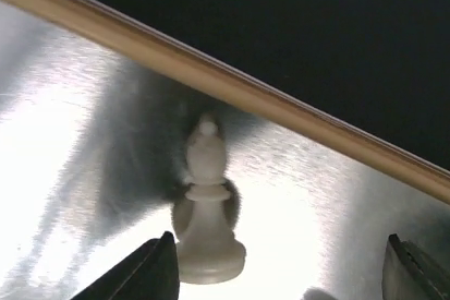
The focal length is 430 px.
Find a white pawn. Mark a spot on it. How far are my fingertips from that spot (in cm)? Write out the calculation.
Where the fingertips would meet: at (282, 263), depth: about 9.6 cm
White pawn: at (210, 254), depth: about 10.8 cm
Ahead = object depth - fingertip depth = 10.8 - 9.6 = 1.2 cm
Right of the fingertips: about -1.8 cm
Down from the fingertips: about 0.2 cm
Straight-line distance = sqrt(ahead^2 + right^2 + down^2) = sqrt(1.2^2 + (-1.8)^2 + 0.2^2) = 2.2 cm
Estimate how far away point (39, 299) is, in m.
0.113
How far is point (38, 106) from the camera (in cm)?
10.4
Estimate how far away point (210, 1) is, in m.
0.110
